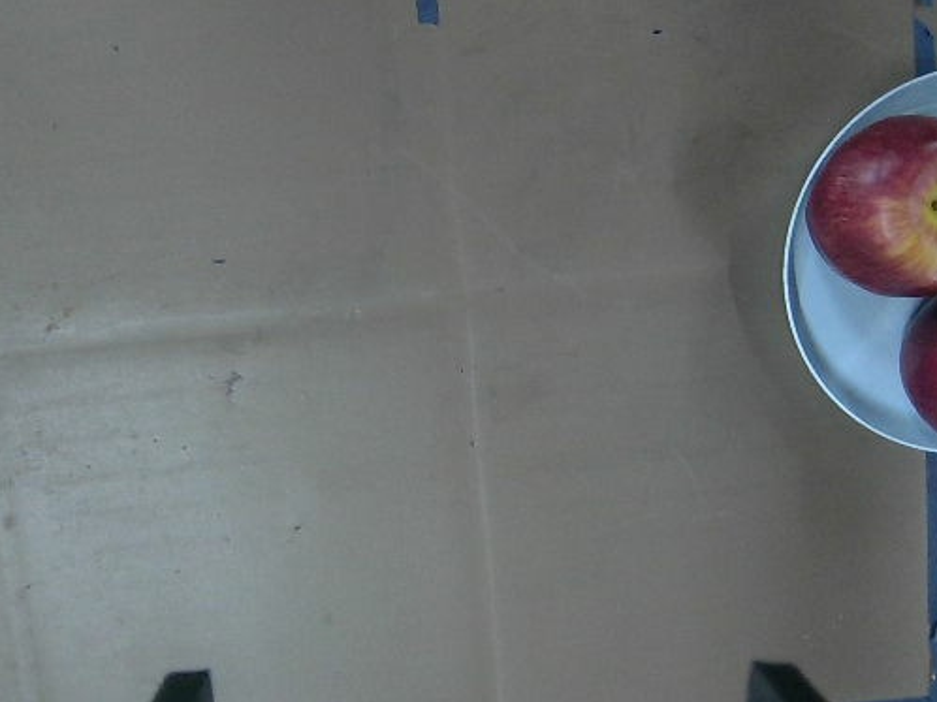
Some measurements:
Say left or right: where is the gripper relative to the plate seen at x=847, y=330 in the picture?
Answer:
left
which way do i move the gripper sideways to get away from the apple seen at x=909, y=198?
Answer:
left
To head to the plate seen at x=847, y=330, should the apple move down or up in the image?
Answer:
down
